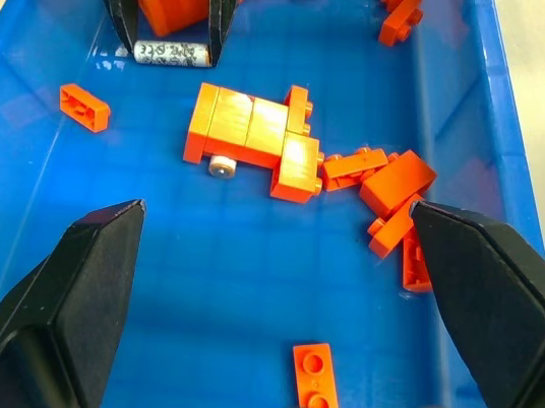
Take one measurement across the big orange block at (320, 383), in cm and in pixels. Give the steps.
Real span: about 1.5 cm
Edge pixels: (296, 387), (335, 382)
Span in pixels = sqrt((335 - 296)^2 + (387 - 382)^2) = 39 px
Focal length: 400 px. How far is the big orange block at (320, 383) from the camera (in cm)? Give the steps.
Depth = focal length * real span / span in pixels = 400 * 1.5 / 39 = 15.4 cm
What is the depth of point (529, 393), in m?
0.064
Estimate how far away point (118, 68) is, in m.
0.242
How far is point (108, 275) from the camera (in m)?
0.077
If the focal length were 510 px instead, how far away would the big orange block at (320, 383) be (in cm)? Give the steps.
Depth = focal length * real span / span in pixels = 510 * 1.5 / 39 = 19.6 cm
